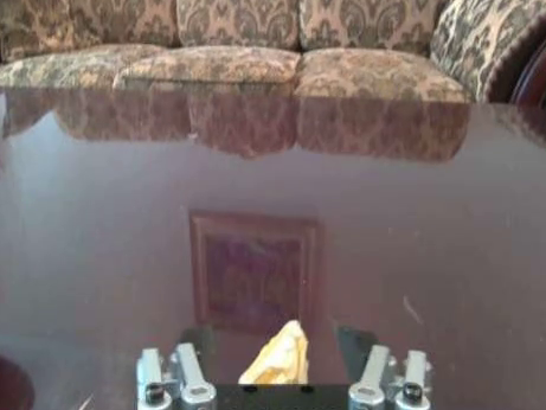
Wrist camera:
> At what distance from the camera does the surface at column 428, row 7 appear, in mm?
1565 millimeters
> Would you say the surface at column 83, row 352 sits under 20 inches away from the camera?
yes
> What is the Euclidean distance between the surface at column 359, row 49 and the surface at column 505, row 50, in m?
0.625 meters
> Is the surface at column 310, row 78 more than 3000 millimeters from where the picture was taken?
no
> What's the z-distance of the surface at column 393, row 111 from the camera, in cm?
71.9 centimeters
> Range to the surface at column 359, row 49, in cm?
159.5 centimeters
